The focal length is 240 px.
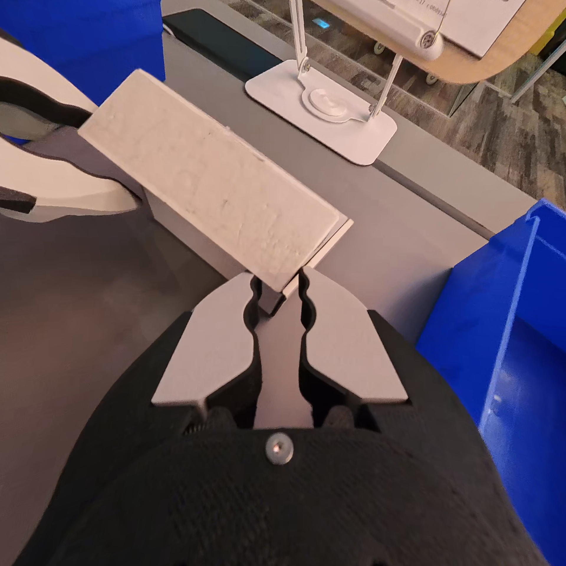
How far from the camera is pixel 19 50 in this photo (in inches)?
4.69

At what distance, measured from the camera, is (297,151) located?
32.4cm

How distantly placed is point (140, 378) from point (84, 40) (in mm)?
329

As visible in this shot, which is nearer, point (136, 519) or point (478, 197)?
point (136, 519)

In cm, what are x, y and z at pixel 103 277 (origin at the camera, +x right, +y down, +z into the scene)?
(-15.0, -0.4, 19.9)

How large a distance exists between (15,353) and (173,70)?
15.39 inches

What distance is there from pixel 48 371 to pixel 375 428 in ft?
0.708

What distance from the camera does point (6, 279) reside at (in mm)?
183

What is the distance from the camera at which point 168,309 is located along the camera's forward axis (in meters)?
0.201

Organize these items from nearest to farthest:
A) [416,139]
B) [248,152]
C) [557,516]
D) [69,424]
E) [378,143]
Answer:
1. [248,152]
2. [69,424]
3. [557,516]
4. [378,143]
5. [416,139]

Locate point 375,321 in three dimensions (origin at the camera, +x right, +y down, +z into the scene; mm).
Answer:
(35, 14, 90)

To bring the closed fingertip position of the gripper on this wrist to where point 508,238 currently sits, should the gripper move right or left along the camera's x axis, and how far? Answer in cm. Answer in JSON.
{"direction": "right", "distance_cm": 21.0}

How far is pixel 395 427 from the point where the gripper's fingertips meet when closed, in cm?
10.1

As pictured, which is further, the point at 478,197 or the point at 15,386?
the point at 478,197

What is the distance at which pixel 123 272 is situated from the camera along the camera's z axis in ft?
0.672

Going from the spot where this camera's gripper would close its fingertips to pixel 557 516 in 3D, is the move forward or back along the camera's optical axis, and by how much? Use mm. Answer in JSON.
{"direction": "forward", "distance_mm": 55}

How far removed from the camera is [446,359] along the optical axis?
0.574 feet

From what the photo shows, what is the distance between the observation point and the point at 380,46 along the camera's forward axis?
7.556ft

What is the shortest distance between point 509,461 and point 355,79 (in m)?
2.655

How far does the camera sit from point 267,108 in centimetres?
35.0

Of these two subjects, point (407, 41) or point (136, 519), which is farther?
point (407, 41)

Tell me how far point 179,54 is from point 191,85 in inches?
2.98

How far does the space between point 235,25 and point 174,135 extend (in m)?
0.486

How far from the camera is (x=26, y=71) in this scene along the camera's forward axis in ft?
0.392

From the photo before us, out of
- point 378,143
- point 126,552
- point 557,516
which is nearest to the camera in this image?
point 126,552

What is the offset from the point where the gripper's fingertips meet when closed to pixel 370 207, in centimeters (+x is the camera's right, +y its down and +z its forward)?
(11.6, -9.2, 16.6)

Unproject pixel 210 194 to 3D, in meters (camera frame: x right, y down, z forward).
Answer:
(-0.039, -0.048, 0.127)
